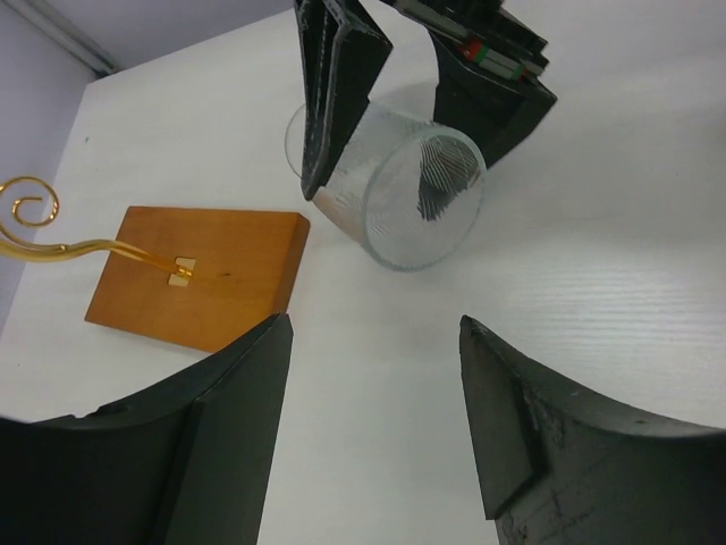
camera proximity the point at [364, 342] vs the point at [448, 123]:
the point at [448, 123]
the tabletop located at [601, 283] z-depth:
25.8 centimeters
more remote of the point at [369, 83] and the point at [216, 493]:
the point at [369, 83]
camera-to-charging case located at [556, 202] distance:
not found
